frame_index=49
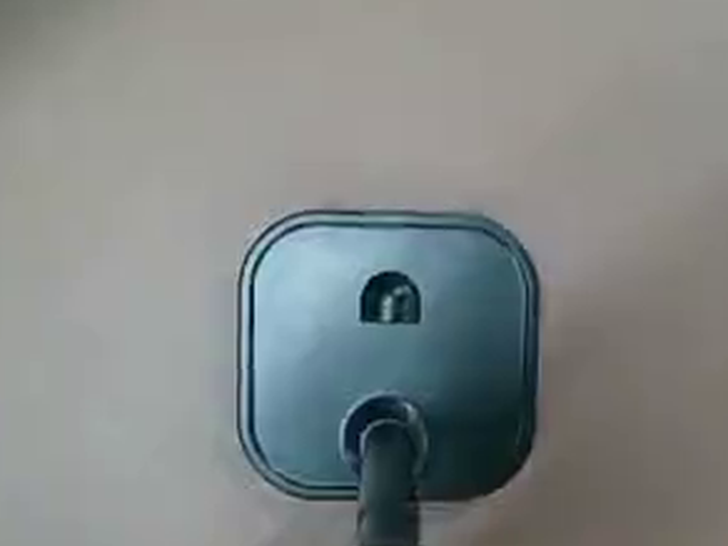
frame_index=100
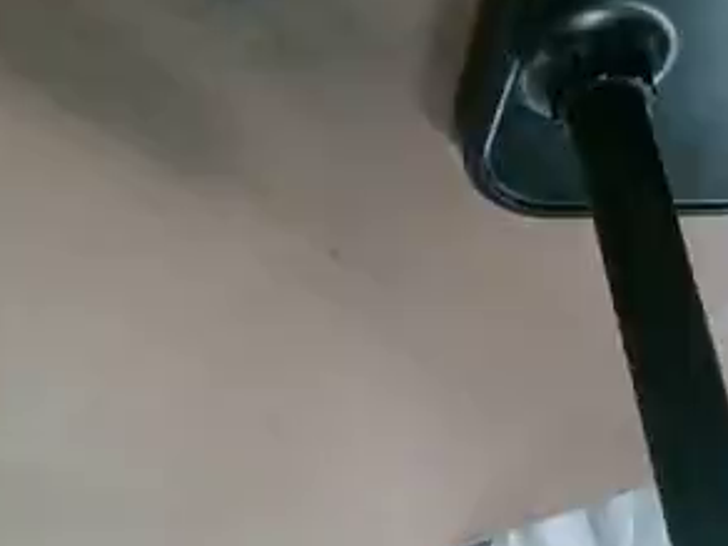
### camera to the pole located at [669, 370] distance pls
approximately 0.189 m

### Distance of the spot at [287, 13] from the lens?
approximately 0.231 m

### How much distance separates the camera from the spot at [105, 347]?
approximately 0.348 m

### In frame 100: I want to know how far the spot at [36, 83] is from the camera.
approximately 0.238 m

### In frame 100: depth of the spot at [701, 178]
approximately 0.279 m

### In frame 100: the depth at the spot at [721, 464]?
approximately 0.176 m

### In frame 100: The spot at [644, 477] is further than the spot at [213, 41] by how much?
approximately 0.354 m

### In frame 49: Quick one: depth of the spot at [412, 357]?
approximately 0.402 m

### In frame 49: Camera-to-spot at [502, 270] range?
approximately 0.402 m

